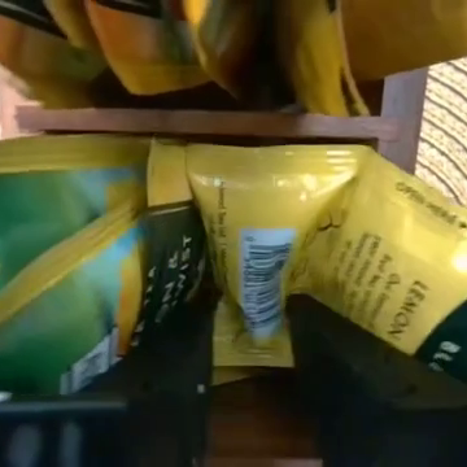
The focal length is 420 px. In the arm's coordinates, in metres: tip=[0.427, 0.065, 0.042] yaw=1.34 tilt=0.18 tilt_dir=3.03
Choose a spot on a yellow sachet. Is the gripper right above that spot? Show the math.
Yellow sachet: pixel (266, 188)
Going straight down, the gripper lands at: (255, 310)
Offset right in the picture ≈ -0.001 m
Offset up in the picture ≈ 0.033 m
Picture right, in the arm's axes = (cos(yaw), sin(yaw)) = (cos(1.34), sin(1.34)) = (0.229, 0.973)
Picture up, in the arm's axes = (-sin(yaw), cos(yaw)) = (-0.973, 0.229)
Move = offset right · picture right + offset up · picture up = -0.001 · (0.229, 0.973) + 0.033 · (-0.973, 0.229) = (-0.032, 0.007) m
Target = tip + move = (0.427, 0.065) + (-0.032, 0.007) = (0.395, 0.072) m
Distance to move = √((-0.032)² + 0.007²) = 0.033 m
Lined up (within 0.02 m)? 0.033 ≥ 0.02, so no
